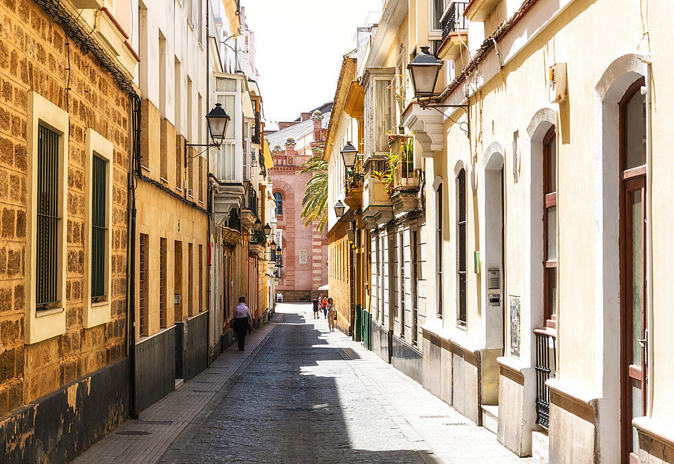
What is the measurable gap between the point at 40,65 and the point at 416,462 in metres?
5.36

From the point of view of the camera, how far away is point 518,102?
29.9ft

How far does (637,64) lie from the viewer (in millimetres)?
5883

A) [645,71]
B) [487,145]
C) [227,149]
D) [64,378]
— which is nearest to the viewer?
[645,71]

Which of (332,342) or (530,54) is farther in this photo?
(332,342)

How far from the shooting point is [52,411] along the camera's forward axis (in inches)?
308

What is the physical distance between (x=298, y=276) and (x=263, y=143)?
2930 centimetres

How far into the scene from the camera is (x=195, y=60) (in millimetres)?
18828

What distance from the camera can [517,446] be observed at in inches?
347

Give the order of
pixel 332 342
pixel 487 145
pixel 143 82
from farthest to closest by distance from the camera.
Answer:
1. pixel 332 342
2. pixel 143 82
3. pixel 487 145

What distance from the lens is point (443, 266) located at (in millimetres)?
13438

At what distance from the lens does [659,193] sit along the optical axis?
5.50m

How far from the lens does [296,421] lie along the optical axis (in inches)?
459

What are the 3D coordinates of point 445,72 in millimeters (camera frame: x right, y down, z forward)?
(1768, -2611, 13711)

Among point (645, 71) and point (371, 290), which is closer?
point (645, 71)

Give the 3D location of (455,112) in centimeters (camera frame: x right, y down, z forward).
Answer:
(178, -181, 1262)

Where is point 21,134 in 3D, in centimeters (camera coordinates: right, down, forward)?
(-262, -81, 697)

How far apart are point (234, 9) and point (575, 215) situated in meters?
21.8

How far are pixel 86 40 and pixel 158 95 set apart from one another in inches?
206

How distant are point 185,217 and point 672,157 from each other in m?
13.1

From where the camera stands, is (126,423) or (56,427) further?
(126,423)

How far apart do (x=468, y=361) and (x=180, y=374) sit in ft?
24.2

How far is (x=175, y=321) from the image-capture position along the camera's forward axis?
16.4m
